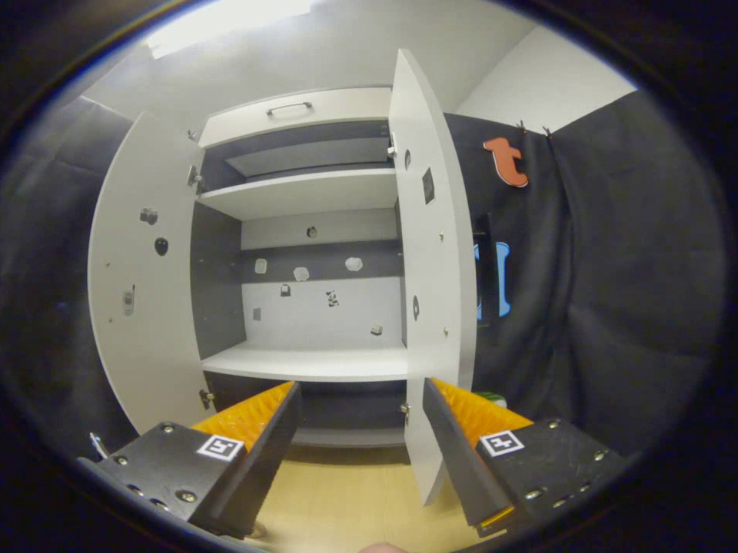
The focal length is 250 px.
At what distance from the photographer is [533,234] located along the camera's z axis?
81.9 centimetres

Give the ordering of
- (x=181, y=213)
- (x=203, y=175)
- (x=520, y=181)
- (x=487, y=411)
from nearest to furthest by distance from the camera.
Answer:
(x=487, y=411)
(x=181, y=213)
(x=203, y=175)
(x=520, y=181)

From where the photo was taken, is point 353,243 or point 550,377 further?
point 550,377

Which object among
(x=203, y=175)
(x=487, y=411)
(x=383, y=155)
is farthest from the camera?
(x=383, y=155)

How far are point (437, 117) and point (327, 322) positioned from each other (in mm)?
643

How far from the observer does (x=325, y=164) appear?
69.2 centimetres

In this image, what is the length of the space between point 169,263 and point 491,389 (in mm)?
1154

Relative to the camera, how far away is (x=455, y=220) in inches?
7.50

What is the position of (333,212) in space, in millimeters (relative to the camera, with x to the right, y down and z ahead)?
(-106, -218, 710)

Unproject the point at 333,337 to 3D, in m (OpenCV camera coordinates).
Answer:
(-0.106, 0.207, 0.710)

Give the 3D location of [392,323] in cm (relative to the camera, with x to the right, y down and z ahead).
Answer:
(7.1, 16.1, 72.5)

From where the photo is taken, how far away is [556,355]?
2.757 ft

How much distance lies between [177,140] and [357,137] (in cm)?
42.7

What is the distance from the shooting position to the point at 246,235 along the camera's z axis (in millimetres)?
689

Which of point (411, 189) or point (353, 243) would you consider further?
point (353, 243)

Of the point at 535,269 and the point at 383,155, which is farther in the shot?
the point at 535,269

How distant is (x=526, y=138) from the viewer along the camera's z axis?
83.0 centimetres

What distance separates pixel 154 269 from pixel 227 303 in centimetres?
29.9

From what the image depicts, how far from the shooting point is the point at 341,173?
1.491 ft

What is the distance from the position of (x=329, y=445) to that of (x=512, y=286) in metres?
0.86

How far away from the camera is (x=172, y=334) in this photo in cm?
35.6

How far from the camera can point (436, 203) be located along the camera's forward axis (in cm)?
23.3

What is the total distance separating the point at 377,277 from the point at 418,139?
1.655 feet
